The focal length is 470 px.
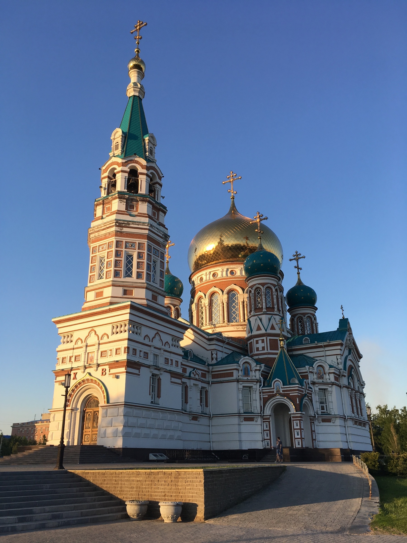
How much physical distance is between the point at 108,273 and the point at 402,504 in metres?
16.3

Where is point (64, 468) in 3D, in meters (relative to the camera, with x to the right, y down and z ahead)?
(-3.94, 5.58, 13.27)

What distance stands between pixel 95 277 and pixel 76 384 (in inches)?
212

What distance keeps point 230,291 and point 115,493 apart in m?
23.8

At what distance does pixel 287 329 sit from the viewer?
103 ft

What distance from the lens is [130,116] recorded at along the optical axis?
2722cm

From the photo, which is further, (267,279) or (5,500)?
(267,279)

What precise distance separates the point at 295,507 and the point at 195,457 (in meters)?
13.9

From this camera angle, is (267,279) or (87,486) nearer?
(87,486)

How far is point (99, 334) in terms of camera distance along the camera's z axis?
21844 millimetres

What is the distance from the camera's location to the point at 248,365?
89.3 ft

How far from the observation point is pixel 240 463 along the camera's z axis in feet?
63.6

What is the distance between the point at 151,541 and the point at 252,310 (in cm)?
2347

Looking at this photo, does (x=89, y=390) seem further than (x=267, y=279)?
No

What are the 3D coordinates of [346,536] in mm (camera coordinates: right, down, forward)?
(2422, 4476, 7898)

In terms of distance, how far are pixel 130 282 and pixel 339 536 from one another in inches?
657

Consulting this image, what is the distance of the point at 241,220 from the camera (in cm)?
3553

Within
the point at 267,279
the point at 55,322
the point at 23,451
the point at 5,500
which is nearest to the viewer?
the point at 5,500

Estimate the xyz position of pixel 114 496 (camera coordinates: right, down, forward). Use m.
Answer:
(-2.01, 5.10, 10.60)

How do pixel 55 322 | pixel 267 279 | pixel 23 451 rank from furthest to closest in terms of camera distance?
pixel 267 279 → pixel 55 322 → pixel 23 451

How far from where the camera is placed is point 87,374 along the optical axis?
21.3 metres

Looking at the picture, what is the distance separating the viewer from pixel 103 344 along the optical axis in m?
21.5

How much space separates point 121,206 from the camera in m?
24.5
